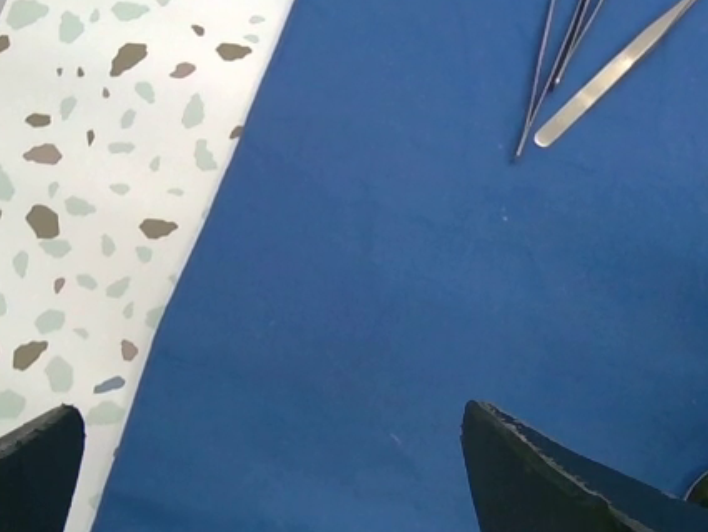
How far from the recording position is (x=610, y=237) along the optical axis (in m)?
0.338

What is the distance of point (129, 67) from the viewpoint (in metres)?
0.356

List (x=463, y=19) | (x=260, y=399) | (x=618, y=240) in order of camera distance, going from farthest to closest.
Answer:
1. (x=463, y=19)
2. (x=618, y=240)
3. (x=260, y=399)

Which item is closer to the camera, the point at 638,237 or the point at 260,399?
the point at 260,399

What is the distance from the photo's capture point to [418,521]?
30.1 centimetres

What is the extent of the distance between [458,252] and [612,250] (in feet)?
0.253

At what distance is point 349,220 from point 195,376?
0.110m

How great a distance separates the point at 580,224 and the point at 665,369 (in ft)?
0.268

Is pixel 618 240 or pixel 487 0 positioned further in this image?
pixel 487 0

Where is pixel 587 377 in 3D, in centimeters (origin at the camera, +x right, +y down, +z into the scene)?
(11.3, 5.4, 32.0)

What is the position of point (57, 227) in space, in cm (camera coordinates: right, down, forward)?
(-15.7, -2.0, 33.4)

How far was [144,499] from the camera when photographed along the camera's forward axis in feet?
0.983

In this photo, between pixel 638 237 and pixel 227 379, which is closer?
pixel 227 379

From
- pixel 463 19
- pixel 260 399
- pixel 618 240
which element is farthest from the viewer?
pixel 463 19

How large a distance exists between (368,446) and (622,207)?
176 millimetres

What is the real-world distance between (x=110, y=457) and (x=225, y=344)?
80 millimetres

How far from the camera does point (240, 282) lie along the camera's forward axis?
1.065 feet

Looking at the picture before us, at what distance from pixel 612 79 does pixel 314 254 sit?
7.22 inches

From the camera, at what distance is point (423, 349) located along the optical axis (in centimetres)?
32.0

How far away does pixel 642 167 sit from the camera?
348mm

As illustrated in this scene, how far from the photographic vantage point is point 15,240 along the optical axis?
0.332m

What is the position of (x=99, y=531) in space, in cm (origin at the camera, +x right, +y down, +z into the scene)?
(-12.3, 12.7, 29.6)

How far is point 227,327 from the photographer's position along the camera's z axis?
31.9 centimetres
